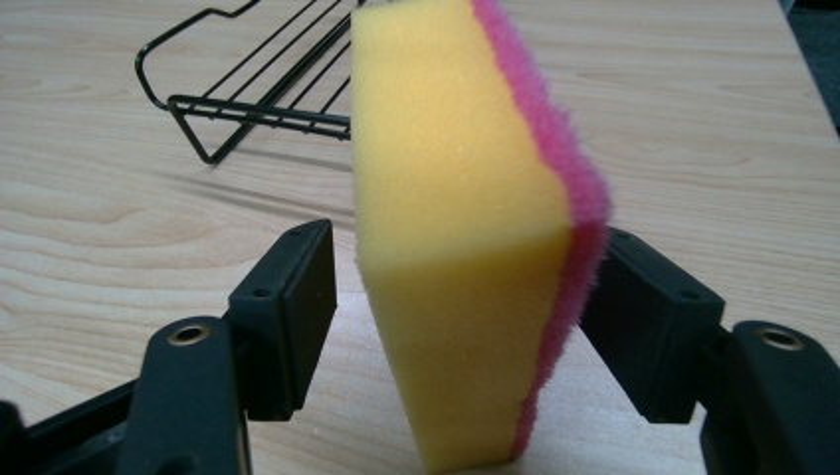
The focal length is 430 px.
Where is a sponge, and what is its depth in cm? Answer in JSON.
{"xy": [482, 202], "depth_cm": 5.3}
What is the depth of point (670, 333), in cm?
7.2
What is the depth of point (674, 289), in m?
0.073
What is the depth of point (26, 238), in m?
0.216
